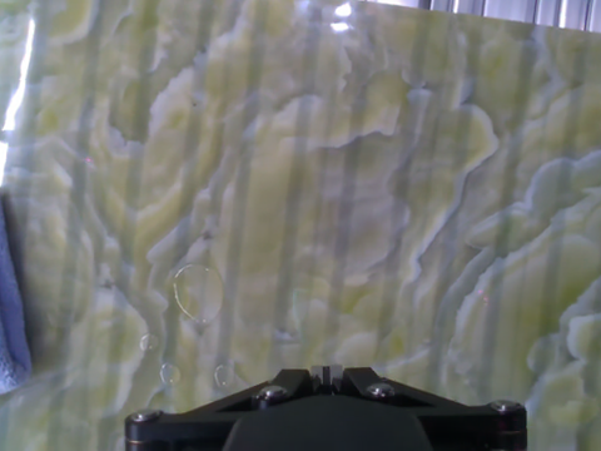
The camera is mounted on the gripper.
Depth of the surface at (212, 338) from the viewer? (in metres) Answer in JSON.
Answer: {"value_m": 0.433}
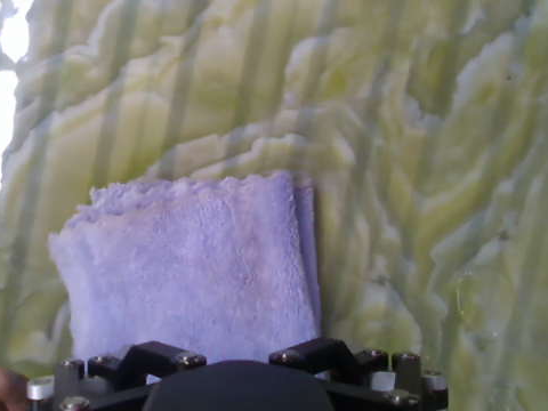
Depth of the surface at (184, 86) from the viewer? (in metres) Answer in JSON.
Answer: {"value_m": 0.319}
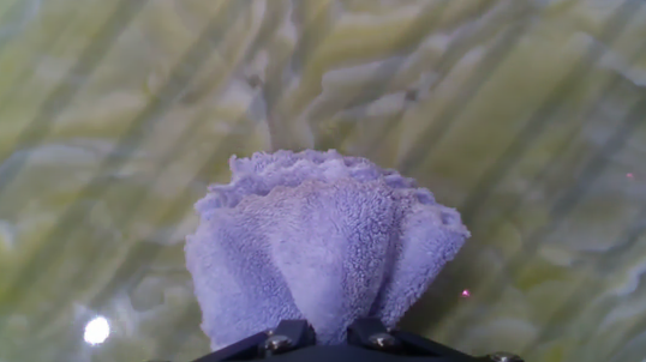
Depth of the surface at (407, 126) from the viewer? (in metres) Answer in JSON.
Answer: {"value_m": 0.281}
